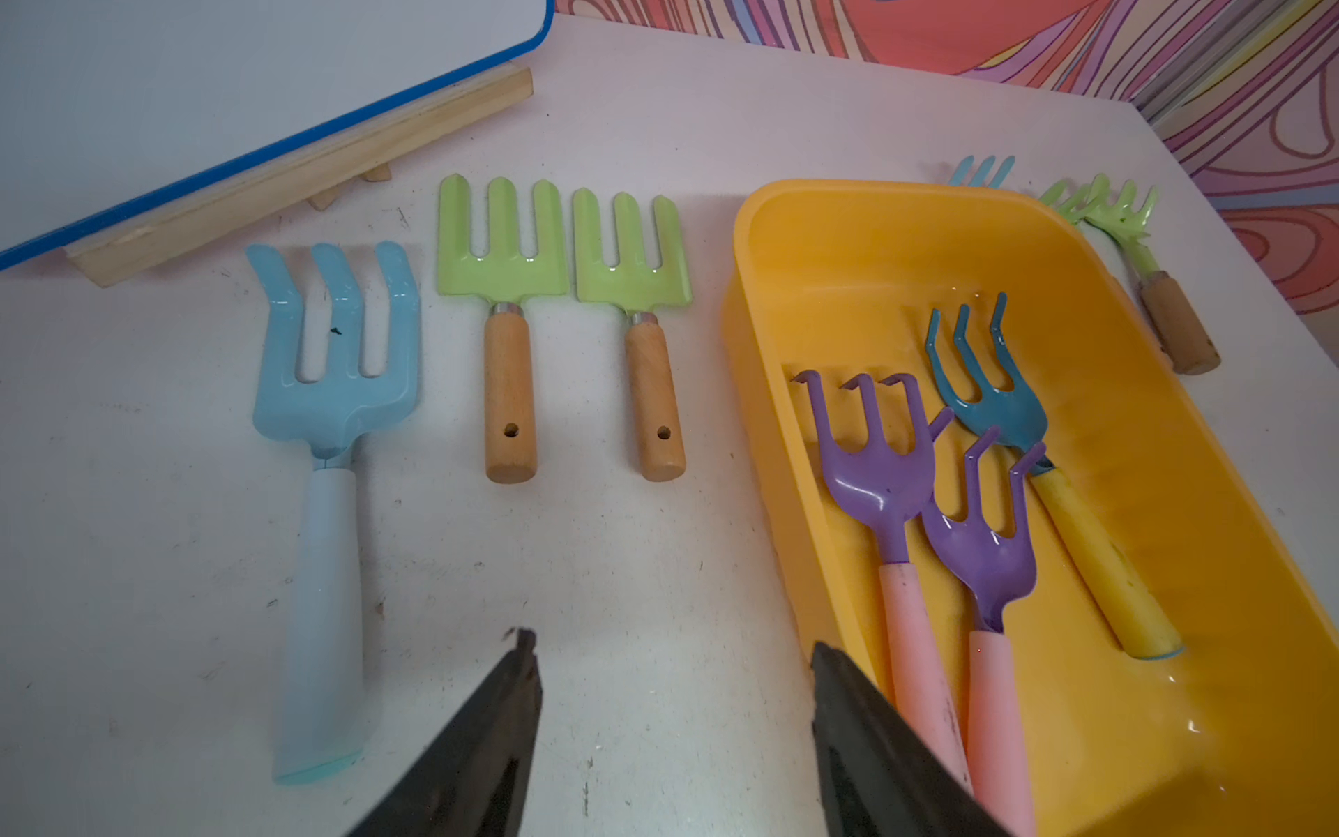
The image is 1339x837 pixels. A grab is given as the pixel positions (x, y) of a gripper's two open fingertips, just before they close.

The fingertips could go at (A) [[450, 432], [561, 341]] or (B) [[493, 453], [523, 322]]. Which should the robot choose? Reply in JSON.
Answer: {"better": "A", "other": "finger_hits_object"}

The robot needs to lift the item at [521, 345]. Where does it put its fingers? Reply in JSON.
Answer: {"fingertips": [[464, 398], [555, 394]]}

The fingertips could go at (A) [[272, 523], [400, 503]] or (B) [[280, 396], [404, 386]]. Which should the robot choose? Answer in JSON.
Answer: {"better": "A", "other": "too_narrow"}

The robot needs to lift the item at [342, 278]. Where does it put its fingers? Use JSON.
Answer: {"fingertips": [[283, 485], [389, 473]]}

